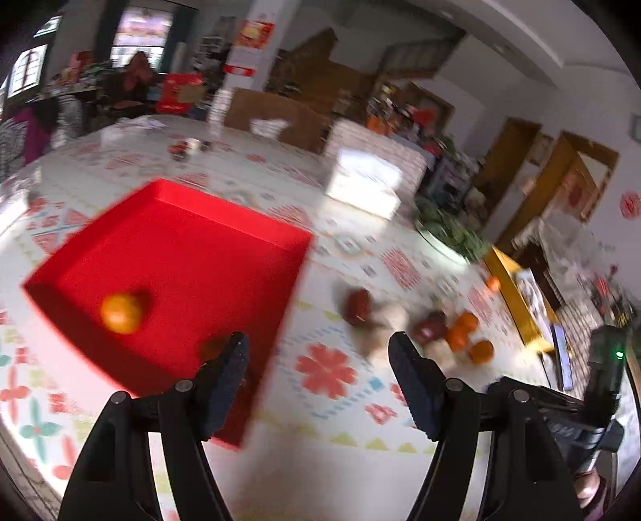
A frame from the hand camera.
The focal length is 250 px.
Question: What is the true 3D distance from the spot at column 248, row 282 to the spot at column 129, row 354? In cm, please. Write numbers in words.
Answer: fourteen centimetres

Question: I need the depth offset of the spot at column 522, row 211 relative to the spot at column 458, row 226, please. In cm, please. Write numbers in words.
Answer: one hundred fifty-six centimetres

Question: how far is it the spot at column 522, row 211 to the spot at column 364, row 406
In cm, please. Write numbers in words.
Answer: three hundred five centimetres

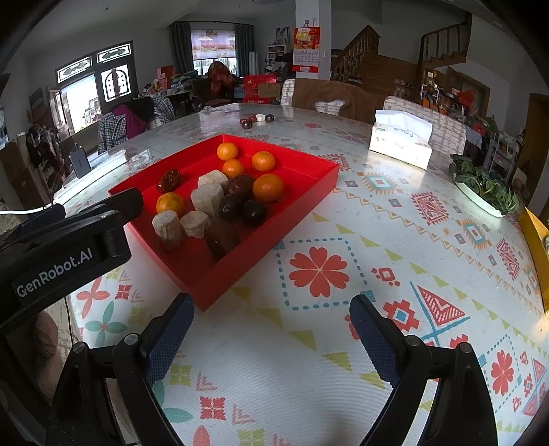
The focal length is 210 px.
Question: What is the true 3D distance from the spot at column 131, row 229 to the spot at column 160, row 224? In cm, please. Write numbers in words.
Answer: six centimetres

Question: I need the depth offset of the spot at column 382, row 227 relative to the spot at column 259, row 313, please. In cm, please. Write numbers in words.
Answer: seven centimetres

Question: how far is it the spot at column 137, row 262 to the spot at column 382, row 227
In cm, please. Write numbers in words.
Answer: twenty-eight centimetres

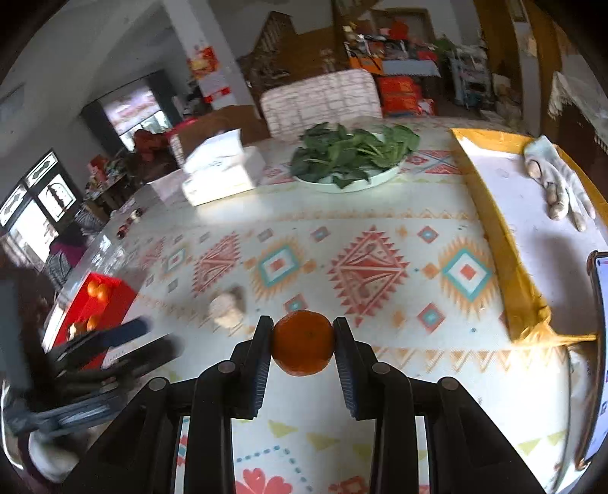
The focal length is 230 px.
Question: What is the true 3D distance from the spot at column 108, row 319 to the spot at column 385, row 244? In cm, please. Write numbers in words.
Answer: thirty-eight centimetres

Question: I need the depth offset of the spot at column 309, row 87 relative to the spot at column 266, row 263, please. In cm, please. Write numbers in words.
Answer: thirty-nine centimetres

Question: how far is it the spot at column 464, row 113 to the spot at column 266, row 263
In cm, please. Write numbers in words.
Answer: three hundred forty-five centimetres

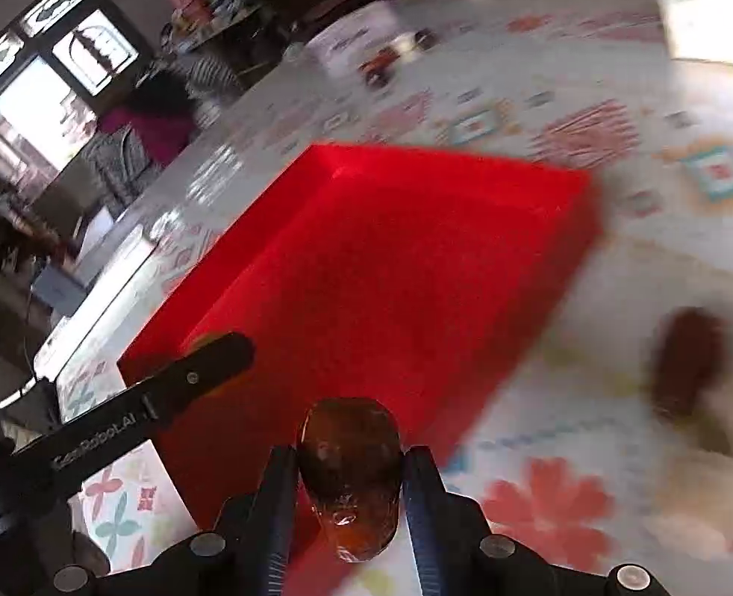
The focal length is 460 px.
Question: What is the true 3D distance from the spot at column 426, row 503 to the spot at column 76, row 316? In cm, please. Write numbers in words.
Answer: fifty-one centimetres

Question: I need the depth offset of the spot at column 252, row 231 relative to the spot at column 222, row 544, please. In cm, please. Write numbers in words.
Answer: twenty-seven centimetres

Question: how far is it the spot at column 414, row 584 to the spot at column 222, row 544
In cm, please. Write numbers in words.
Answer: eleven centimetres

